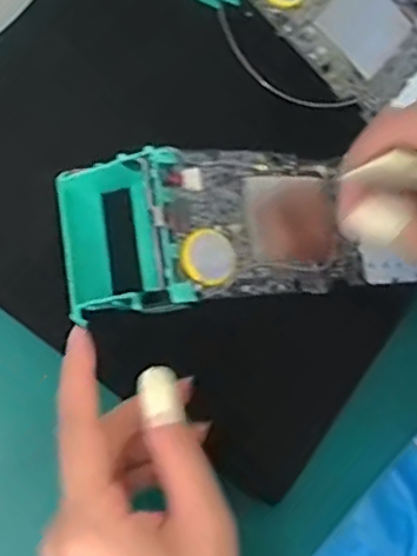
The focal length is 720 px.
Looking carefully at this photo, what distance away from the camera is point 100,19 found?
0.39 meters

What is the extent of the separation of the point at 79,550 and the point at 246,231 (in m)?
0.15

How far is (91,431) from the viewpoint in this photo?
0.873ft

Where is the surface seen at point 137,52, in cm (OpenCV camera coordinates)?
(-4.0, -12.8, 40.0)

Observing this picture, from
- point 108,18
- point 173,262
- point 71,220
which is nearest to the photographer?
point 173,262

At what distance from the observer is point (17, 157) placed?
40.7cm

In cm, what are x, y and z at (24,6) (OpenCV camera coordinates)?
(-9.8, -14.4, 37.1)

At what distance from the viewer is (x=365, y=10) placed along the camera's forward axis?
13.89 inches

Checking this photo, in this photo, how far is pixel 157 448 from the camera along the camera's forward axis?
273mm

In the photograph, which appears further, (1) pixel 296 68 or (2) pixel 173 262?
(1) pixel 296 68

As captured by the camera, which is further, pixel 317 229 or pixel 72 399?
pixel 317 229

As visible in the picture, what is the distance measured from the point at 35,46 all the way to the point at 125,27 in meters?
0.05

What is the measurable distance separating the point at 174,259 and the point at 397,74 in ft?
0.52

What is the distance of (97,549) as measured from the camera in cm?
24.5

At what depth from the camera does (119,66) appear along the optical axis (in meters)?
0.40

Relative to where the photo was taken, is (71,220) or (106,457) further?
(71,220)

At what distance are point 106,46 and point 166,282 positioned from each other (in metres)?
0.17

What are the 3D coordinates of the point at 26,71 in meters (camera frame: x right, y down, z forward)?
(-0.101, -0.114, 0.388)

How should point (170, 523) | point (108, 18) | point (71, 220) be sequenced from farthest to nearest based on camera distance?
1. point (108, 18)
2. point (71, 220)
3. point (170, 523)

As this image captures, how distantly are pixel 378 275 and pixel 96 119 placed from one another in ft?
0.60

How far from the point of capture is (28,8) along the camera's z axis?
1.220ft

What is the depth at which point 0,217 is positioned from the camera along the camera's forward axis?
41.1cm

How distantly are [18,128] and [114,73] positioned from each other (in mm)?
64
